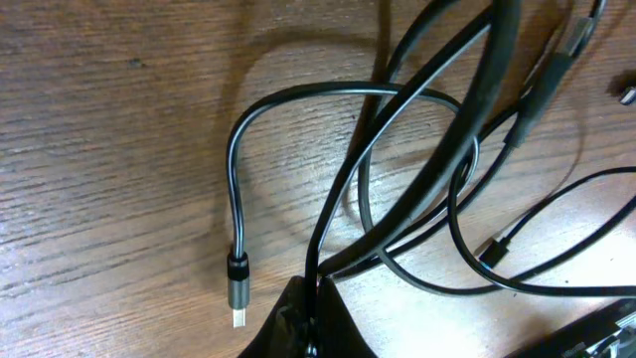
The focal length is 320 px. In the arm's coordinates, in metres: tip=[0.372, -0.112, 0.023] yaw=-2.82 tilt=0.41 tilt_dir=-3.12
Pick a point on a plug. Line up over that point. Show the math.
Plug: pixel (237, 264)
Spot straight below the gripper: (281, 223)
Error right in the image ≈ -0.019 m
Error up in the image ≈ -0.012 m
Image right, in the arm's axes = (cos(yaw), sin(yaw)) = (cos(-2.82), sin(-2.82)) = (-0.949, -0.316)
Image up, in the arm's axes = (-sin(yaw), cos(yaw)) = (0.316, -0.949)
Move = error right × image right + error up × image up = -0.019 × (-0.949, -0.316) + (-0.012) × (0.316, -0.949) = (0.014, 0.017) m
Goal = tip + move = (0.372, -0.112) + (0.014, 0.017) = (0.386, -0.095) m
Length of the move = √(0.014² + 0.017²) = 0.022 m
Lined up before the move (within 0.02 m)? 0.022 ≥ 0.02, so no
